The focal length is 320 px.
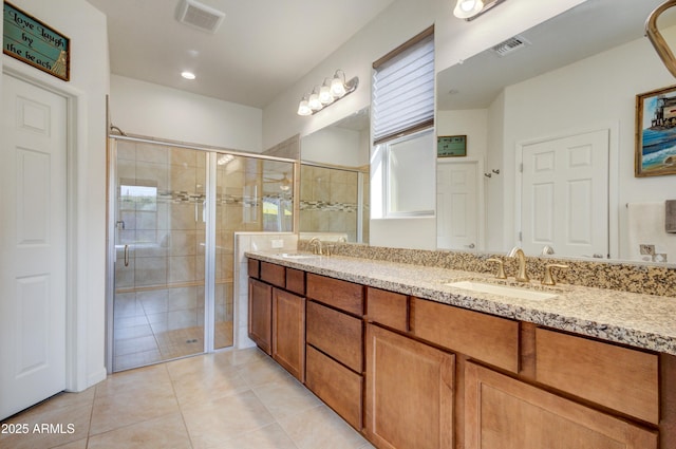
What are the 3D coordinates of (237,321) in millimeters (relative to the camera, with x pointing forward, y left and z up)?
(2871, 894, -861)

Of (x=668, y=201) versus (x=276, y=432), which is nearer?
(x=668, y=201)

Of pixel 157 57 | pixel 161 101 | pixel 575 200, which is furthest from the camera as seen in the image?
pixel 161 101

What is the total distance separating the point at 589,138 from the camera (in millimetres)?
1234

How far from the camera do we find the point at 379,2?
2195 millimetres

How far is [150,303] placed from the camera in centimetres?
273

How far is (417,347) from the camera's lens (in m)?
1.24

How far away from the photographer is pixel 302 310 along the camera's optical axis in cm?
199

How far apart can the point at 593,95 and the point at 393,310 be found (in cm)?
113

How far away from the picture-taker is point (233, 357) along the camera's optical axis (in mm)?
2656

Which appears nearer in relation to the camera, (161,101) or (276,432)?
(276,432)

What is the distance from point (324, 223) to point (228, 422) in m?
1.68

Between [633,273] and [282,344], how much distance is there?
6.30 feet

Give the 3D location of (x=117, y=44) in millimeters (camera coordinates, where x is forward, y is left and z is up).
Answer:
(2729, 1855, 1513)

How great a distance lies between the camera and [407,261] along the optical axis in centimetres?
203

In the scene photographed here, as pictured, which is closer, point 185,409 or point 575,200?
point 575,200

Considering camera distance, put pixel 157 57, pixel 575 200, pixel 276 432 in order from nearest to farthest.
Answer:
pixel 575 200
pixel 276 432
pixel 157 57

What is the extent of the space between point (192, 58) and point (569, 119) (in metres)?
2.99

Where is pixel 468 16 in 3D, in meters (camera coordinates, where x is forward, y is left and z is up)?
(1.60, -0.65, 1.03)

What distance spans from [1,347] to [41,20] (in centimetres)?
189

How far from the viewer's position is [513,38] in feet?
4.90

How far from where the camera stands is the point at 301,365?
2.00 metres

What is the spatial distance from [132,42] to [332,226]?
7.42 ft
